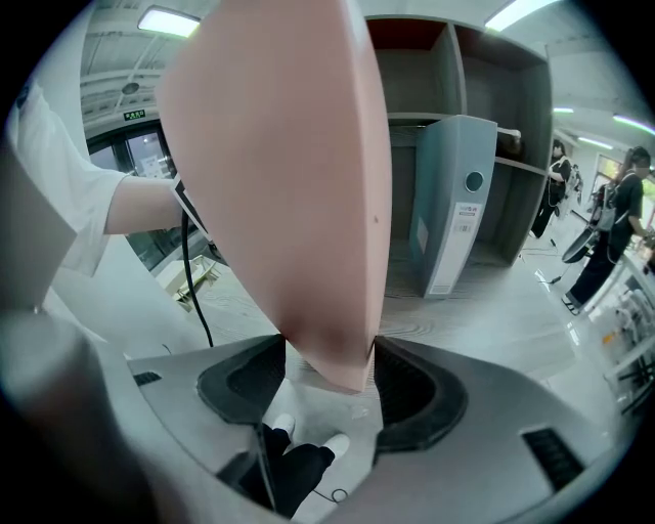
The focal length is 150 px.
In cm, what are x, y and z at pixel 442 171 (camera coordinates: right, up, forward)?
(17.5, 13.7, 18.8)

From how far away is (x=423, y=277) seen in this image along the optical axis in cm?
30.9

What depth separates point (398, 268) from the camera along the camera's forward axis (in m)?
0.380

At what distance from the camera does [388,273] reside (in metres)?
0.372

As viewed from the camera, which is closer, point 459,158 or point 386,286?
point 459,158

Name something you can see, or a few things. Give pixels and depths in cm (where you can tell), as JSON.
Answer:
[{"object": "pink box file", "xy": [296, 174]}, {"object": "blue box file", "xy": [456, 205], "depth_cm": 17.2}]

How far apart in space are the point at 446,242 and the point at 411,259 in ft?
0.643

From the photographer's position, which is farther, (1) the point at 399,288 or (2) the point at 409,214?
(2) the point at 409,214

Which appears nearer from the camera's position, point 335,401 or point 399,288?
point 335,401

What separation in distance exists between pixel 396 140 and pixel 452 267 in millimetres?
333

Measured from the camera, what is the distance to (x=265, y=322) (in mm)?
320

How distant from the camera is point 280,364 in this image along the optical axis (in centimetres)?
8.6

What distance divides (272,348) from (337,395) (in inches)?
7.94

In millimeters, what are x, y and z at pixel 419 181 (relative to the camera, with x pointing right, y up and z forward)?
(225, 196, 332)

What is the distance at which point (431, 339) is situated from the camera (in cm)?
22.8

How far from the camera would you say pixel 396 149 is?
1.095 ft

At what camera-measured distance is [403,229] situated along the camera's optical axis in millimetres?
470

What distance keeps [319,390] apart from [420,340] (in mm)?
190
